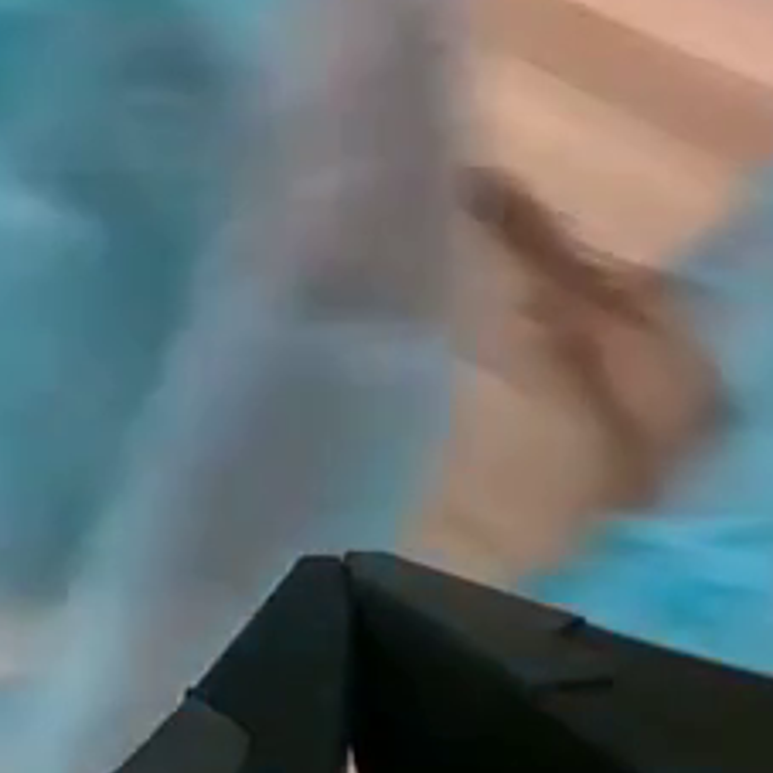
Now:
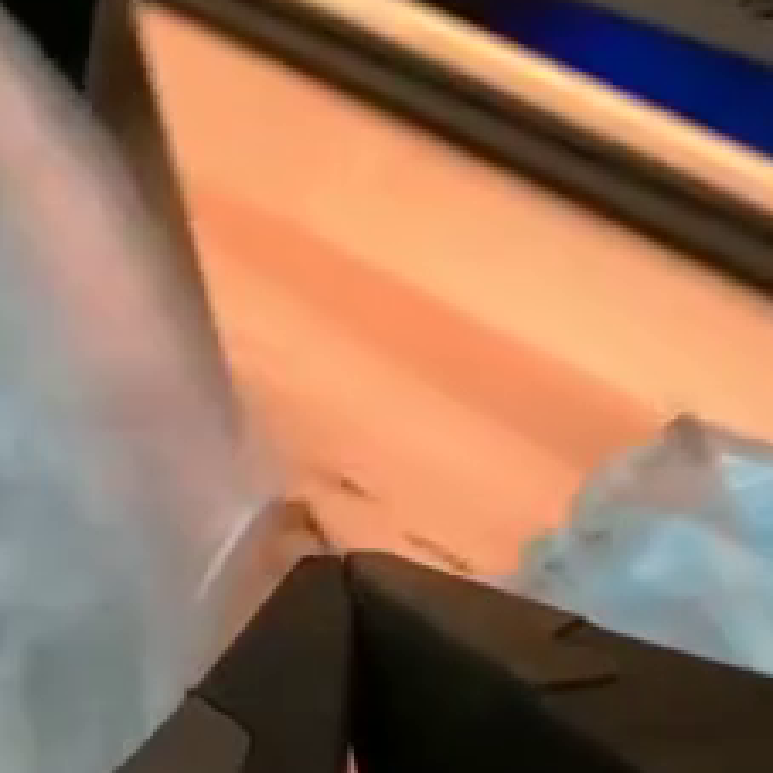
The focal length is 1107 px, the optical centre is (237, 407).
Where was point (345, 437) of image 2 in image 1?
[531, 158]
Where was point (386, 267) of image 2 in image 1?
out of view
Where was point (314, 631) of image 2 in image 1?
on the gripper
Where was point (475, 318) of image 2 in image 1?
[662, 38]
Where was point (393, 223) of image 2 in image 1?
out of view
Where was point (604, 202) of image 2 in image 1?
out of view
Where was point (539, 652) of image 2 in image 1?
on the gripper
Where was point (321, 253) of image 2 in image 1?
out of view
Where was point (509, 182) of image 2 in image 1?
out of view
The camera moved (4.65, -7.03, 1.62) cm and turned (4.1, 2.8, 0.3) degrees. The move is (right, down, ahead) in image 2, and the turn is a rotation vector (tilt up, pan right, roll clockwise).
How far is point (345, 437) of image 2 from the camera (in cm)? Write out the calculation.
In image 1: (531, 158)
Lens distortion: small
Corrected for the turn = (531, 158) rotated by (-4.1, -2.8, -0.3) degrees = (469, 241)
Disparity in y = 241 - 437 = -196 px
Pixels from centre = 241 - 407 = -166 px
Depth = (focal length * move down - pixels from centre * move ahead) / disparity = (1107 * (-7.03) - (-166) * 1.62) / (-196) = (-7782.21 - (-268.92)) / (-196) = -7513.29 / (-196) = 38.3 cm
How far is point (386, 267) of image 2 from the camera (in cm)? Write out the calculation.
In image 1: out of view, so can't triangulate
Depth by eye: about 39.1 cm
